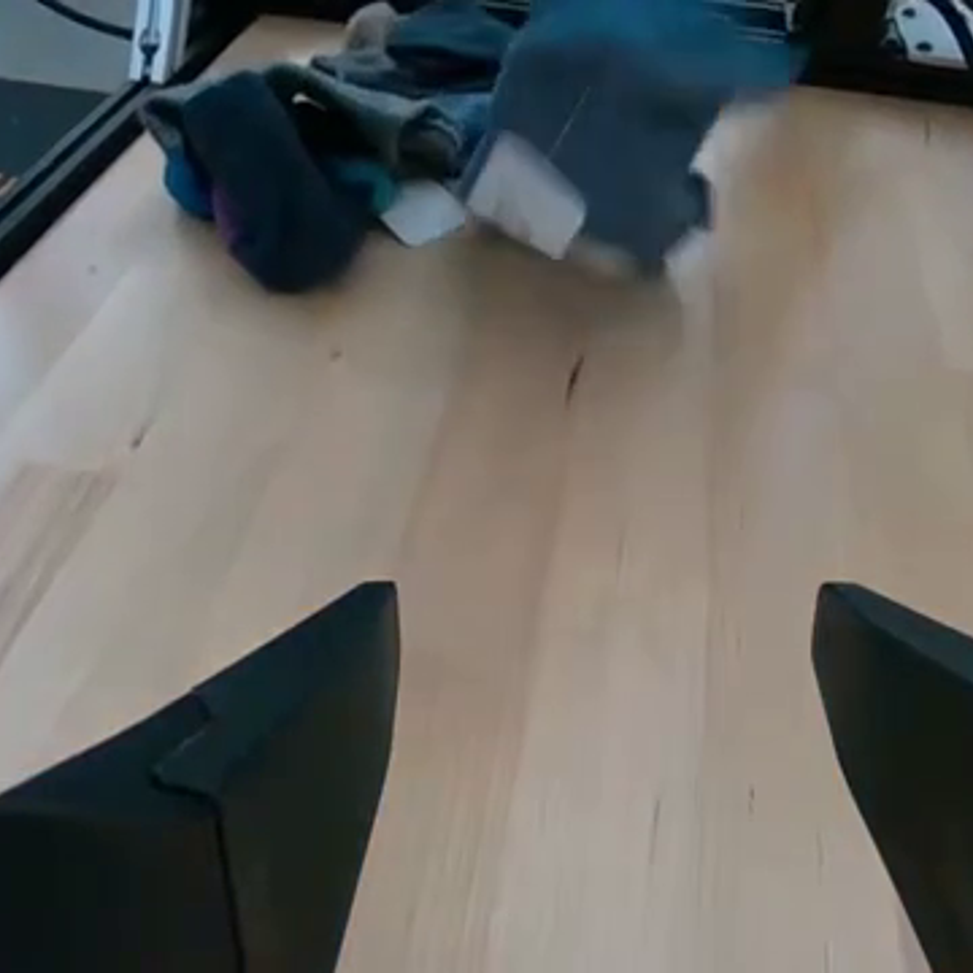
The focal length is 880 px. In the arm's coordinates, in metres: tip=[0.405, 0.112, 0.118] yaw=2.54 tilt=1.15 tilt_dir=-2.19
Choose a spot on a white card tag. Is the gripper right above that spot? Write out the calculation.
White card tag: at (425, 217)
Going straight down, the gripper lands at: (550, 965)
Error right in the image ≈ -0.054 m
Error up in the image ≈ 0.298 m
Image right, in the arm's axes = (cos(yaw), sin(yaw)) = (cos(2.54), sin(2.54)) = (-0.824, 0.566)
Image up, in the arm's axes = (-sin(yaw), cos(yaw)) = (-0.566, -0.824)
Move = error right × image right + error up × image up = -0.054 × (-0.824, 0.566) + 0.298 × (-0.566, -0.824) = (-0.124, -0.276) m
Target = tip + move = (0.405, 0.112) + (-0.124, -0.276) = (0.281, -0.164) m
Length of the move = √((-0.124)² + (-0.276)²) = 0.303 m
Lined up (within 0.02 m)? 0.303 ≥ 0.02, so no
